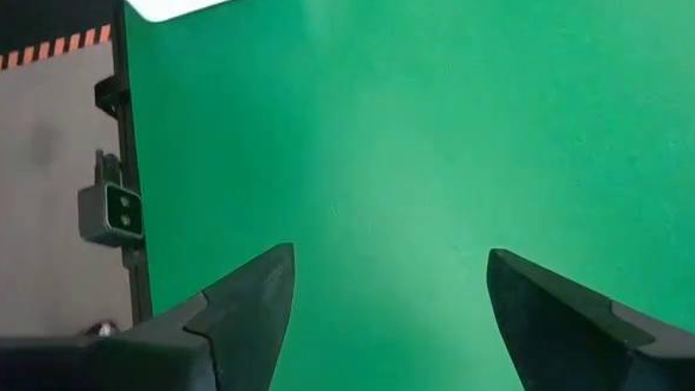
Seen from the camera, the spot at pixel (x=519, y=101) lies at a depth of 0.363 m.
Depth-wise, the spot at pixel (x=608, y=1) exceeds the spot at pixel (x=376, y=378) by 0.091 m.
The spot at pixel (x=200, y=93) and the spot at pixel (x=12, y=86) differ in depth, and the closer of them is the spot at pixel (x=200, y=93).
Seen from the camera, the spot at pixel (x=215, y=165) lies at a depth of 0.372 m.
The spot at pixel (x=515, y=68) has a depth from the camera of 0.375 m.
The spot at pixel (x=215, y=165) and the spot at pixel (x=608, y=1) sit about 0.434 m from each other.
